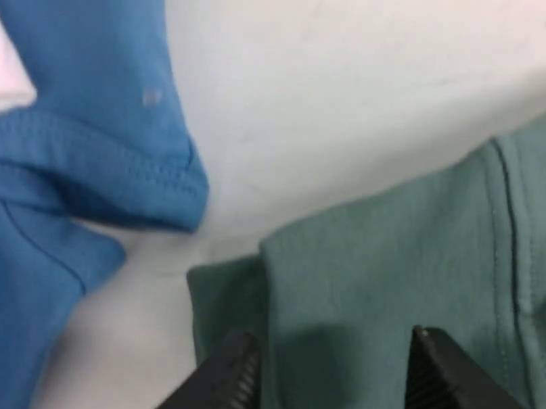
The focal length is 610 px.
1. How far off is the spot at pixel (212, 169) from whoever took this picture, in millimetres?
161 mm
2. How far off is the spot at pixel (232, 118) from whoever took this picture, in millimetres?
164 mm
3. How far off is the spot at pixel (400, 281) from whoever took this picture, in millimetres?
138 mm
